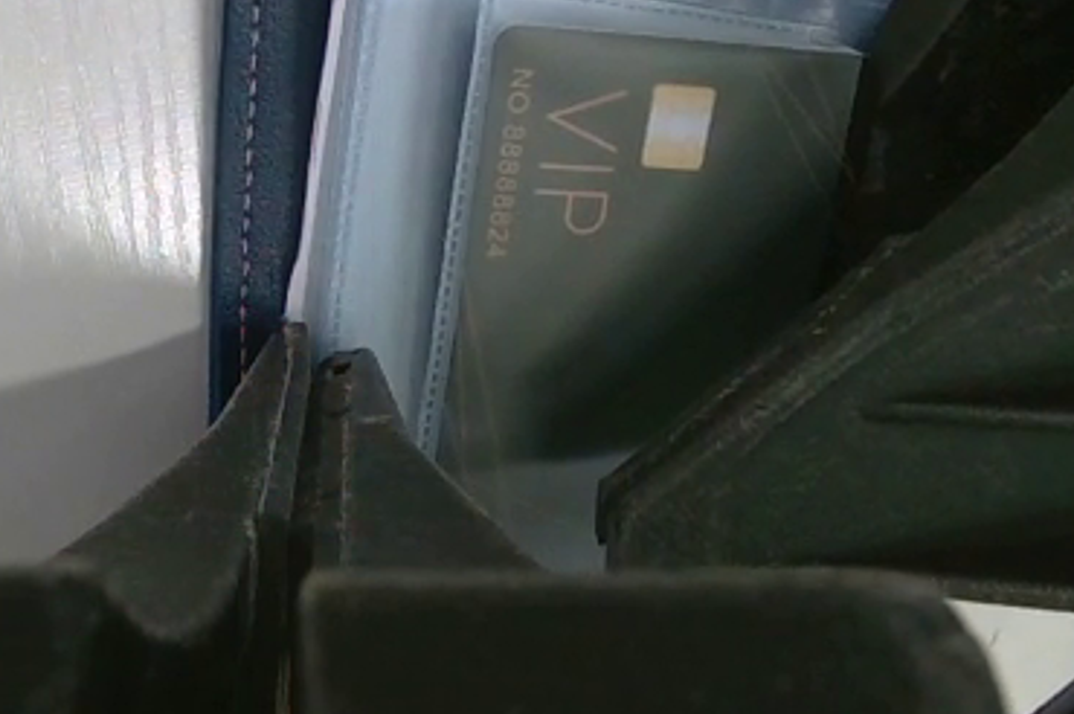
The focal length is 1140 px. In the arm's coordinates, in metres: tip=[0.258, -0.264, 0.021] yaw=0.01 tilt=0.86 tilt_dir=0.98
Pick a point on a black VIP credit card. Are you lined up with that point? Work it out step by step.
Black VIP credit card: at (648, 219)
Going straight down, the gripper lands at: (305, 360)
Error right in the image ≈ 0.034 m
Error up in the image ≈ 0.021 m
Image right, in the arm's axes = (cos(yaw), sin(yaw)) = (cos(0.01), sin(0.01)) = (1.000, 0.010)
Image up, in the arm's axes = (-sin(yaw), cos(yaw)) = (-0.010, 1.000)
Move = error right × image right + error up × image up = 0.034 × (1.000, 0.010) + 0.021 × (-0.010, 1.000) = (0.034, 0.021) m
New position = tip + move = (0.258, -0.264) + (0.034, 0.021) = (0.292, -0.243) m
Length of the move = √(0.034² + 0.021²) = 0.040 m
Lined up (within 0.02 m)? 0.040 ≥ 0.02, so no
